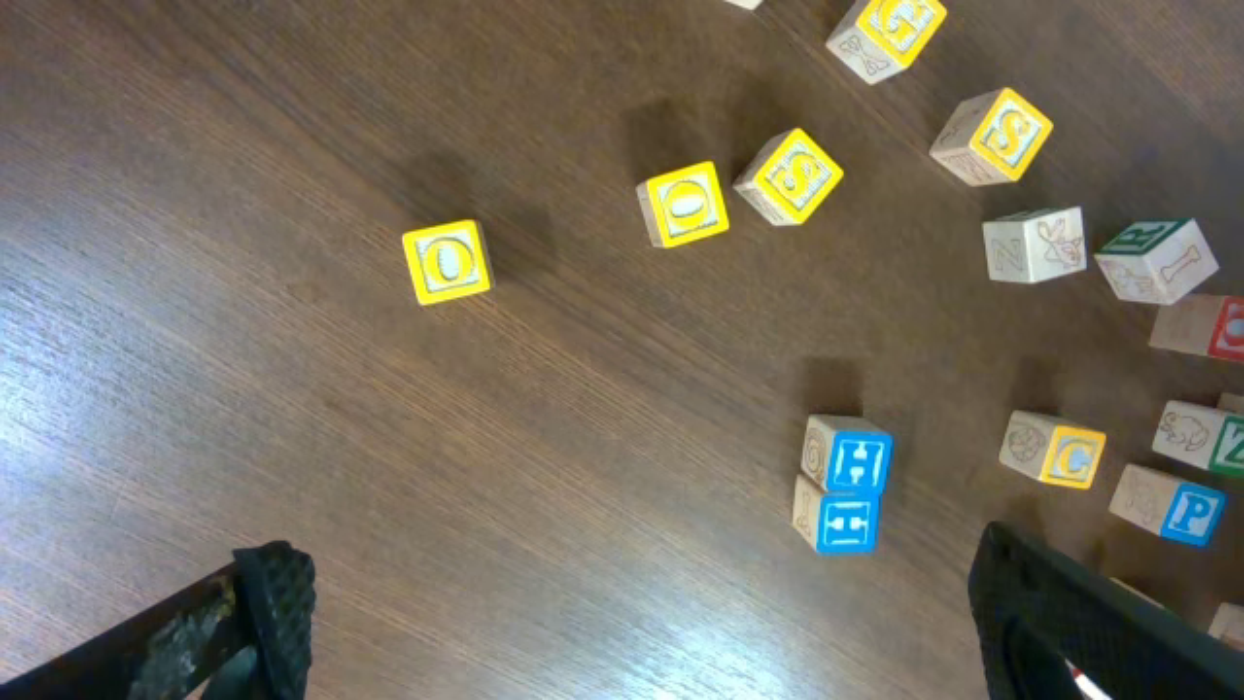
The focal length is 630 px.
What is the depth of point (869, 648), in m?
0.354
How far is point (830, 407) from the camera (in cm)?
32.6
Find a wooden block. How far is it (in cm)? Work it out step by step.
Pixel: (1035, 240)
Edge pixels: (1030, 213), (1040, 280)
Size in pixels = √((1040 - 1030)² + (280 - 213)²) = 68 px
Real size ≈ 3.2 cm
Distance from the camera = focal length · real size / size in pixels = 630 · 3.2 / 68 = 29.6 cm
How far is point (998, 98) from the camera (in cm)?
27.8
